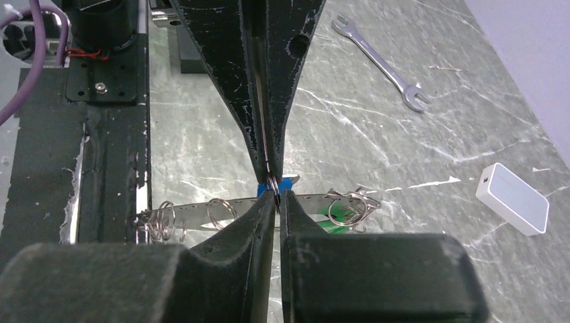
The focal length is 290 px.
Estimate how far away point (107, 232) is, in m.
0.280
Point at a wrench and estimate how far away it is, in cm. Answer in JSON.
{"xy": [343, 25], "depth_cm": 52.3}
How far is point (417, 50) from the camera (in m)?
0.560
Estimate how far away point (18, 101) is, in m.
0.237
